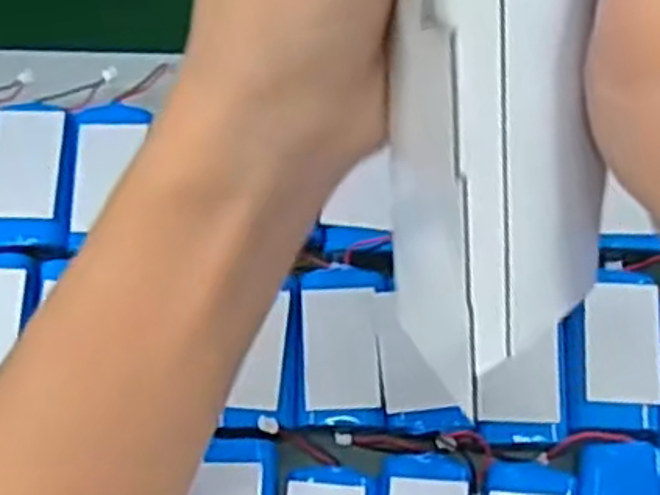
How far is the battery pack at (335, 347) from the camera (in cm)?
39.3
